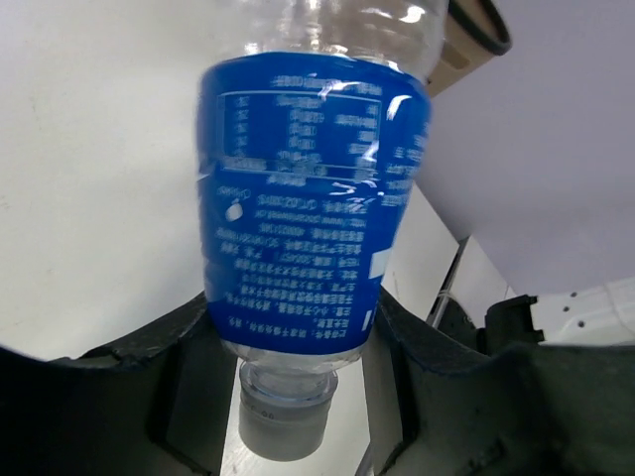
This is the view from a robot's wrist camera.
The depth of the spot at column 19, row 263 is 0.27 m.
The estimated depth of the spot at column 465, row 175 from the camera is 0.70 m.
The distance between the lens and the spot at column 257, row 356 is 0.10 m.
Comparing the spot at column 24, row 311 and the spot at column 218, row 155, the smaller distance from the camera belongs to the spot at column 218, row 155.
